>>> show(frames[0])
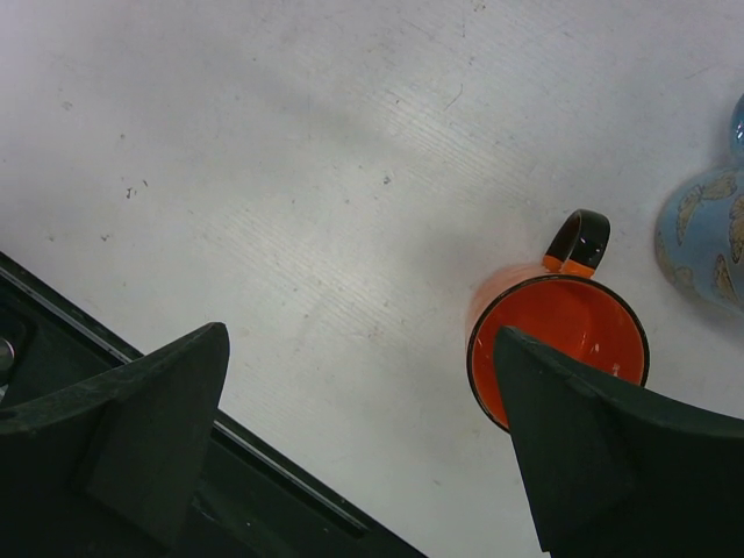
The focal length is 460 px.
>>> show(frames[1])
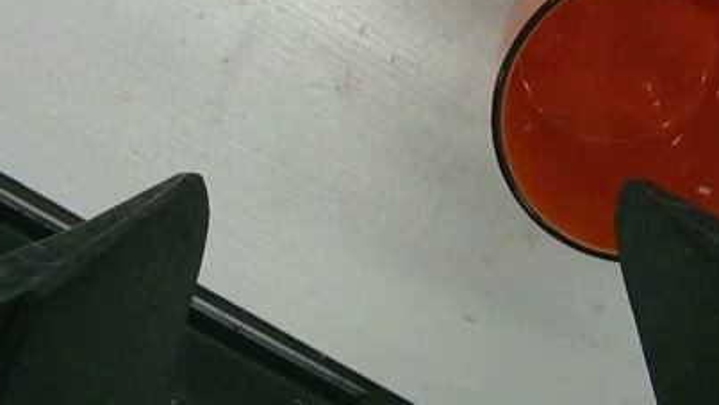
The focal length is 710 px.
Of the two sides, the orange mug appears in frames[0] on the right.
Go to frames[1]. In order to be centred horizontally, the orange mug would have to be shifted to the left.
